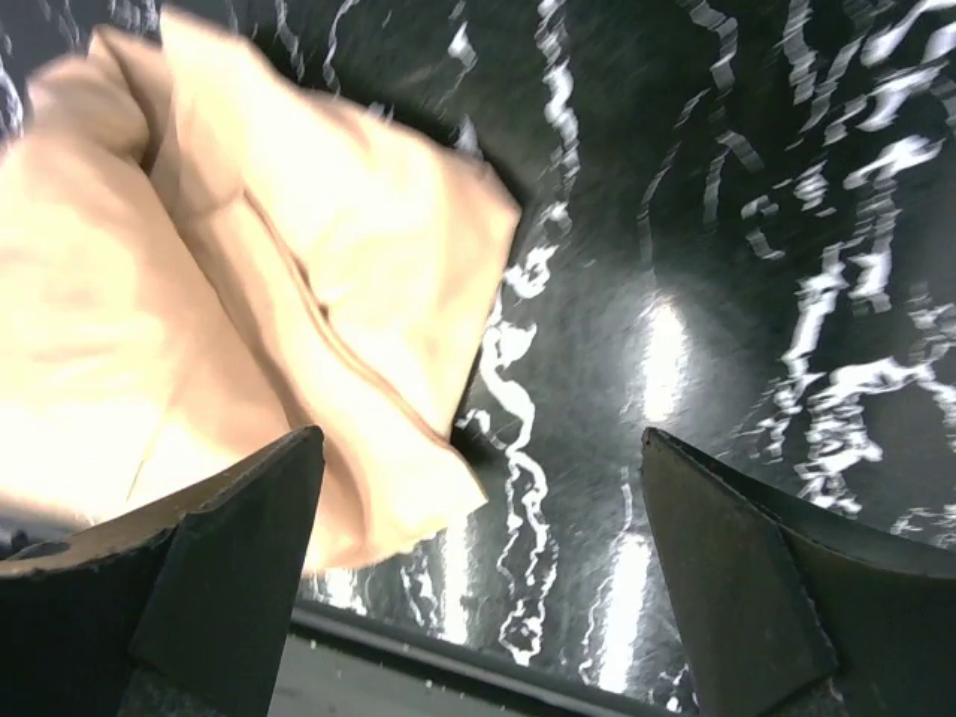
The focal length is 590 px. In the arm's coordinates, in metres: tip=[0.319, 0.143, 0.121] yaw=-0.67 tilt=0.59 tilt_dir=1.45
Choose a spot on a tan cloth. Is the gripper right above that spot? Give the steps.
Tan cloth: pixel (244, 260)
Going straight down, the gripper lands at: (567, 320)
Error right in the image ≈ -0.137 m
Error up in the image ≈ 0.023 m
Image right, in the arm's axes = (cos(yaw), sin(yaw)) = (cos(-0.67), sin(-0.67)) = (0.784, -0.621)
Image up, in the arm's axes = (-sin(yaw), cos(yaw)) = (0.621, 0.784)
Move = error right · image right + error up · image up = -0.137 · (0.784, -0.621) + 0.023 · (0.621, 0.784) = (-0.093, 0.103) m
Target = tip + move = (0.319, 0.143) + (-0.093, 0.103) = (0.226, 0.246) m
Distance to move = √((-0.093)² + 0.103²) = 0.139 m
Lined up (within 0.02 m)? 0.139 ≥ 0.02, so no
